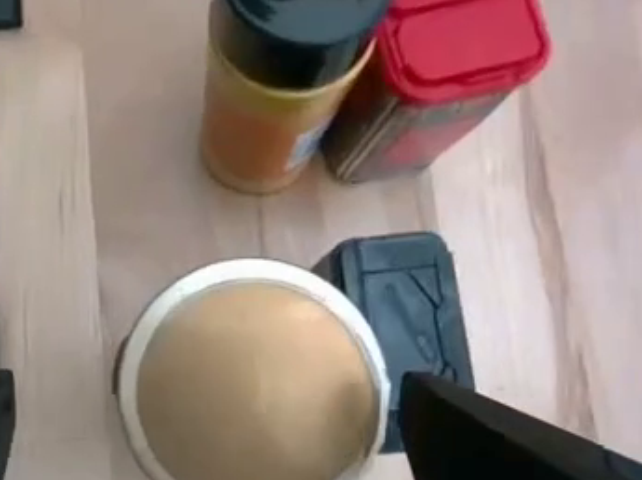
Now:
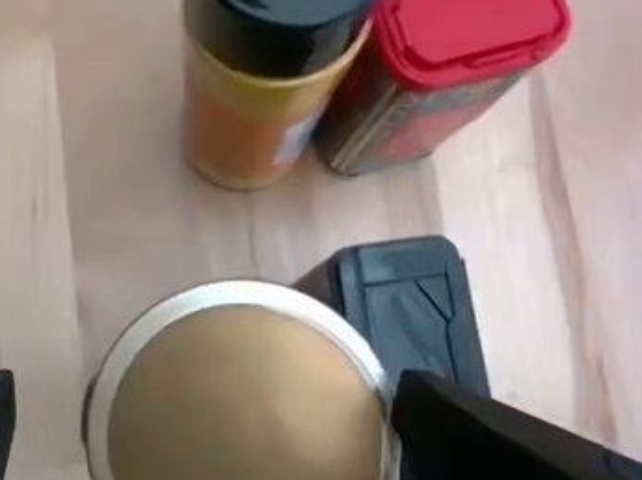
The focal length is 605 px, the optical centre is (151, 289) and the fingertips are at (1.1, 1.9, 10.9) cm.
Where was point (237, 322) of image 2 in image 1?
[250, 295]
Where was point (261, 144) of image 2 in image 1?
[273, 150]
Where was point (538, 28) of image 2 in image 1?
[522, 53]
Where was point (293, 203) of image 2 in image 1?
[301, 207]
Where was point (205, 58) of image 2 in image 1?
[227, 69]
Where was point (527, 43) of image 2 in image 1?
[512, 66]
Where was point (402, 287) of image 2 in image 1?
[396, 276]
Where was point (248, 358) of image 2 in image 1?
[259, 329]
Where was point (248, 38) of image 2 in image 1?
[266, 52]
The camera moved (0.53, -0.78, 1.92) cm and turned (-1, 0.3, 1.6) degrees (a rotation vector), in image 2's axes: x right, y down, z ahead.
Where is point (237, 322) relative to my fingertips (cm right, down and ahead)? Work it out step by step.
Match in image 1: (250, 295)
Lens distortion: small
Without the rotation = (250, 295) rotated by (1, -0.3, -1.6) degrees = (247, 282)
Parallax in y = 282 - 322 = -40 px
Pixels from centre = 282 - 289 = -7 px
Depth = (focal length * move down - pixels from centre * move ahead) / parallax = (605 * (-0.78) - (-7) * 1.92) / (-40) = (-471.9 - (-13.44)) / (-40) = -458.46 / (-40) = 11.5 cm
Right of the camera = (x - centre x) * depth / focal length = (237 - 151) * 11.5 / 605 = 1.6 cm
Down from the camera = (y - centre y) * depth / focal length = (322 - 289) * 11.5 / 605 = 0.6 cm
From the fingertips = (right, down, depth) - fingertips = (1.6, 0.6, 11.5) - (1.1, 1.9, 10.9) = (0.5, -1.3, 0.6) cm
Between the fingers? maybe
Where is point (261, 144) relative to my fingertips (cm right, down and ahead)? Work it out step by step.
Match in image 1: (273, 150)
Lens distortion: small
Without the rotation = (273, 150) rotated by (1, -0.3, -1.6) degrees = (266, 136)
Parallax in y = 136 - 144 = -8 px, too small to triangulate
Estimated depth ~ 18.3 cm
Right of the camera = (x - centre x) * depth / focal length = (261 - 151) * 18.3 / 605 = 3.3 cm
Down from the camera = (y - centre y) * depth / focal length = (144 - 289) * 18.3 / 605 = -4.4 cm
From the fingertips = (right, down, depth) - fingertips = (3.3, -4.4, 18.3) - (1.1, 1.9, 10.9) = (2.2, -6.3, 7.4) cm
Between the fingers? no
